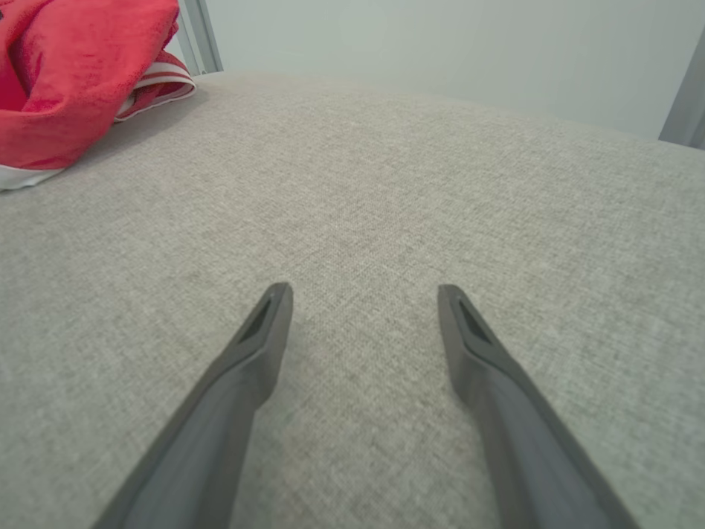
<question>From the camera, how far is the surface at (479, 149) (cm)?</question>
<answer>roughly 19 centimeters</answer>
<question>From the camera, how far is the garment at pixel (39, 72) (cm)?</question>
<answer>roughly 20 centimeters</answer>
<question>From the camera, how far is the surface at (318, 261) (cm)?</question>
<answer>roughly 13 centimeters</answer>
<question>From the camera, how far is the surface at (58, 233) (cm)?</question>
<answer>roughly 17 centimeters</answer>
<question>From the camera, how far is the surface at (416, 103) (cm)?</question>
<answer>roughly 26 centimeters</answer>
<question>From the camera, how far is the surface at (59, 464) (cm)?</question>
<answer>roughly 9 centimeters</answer>
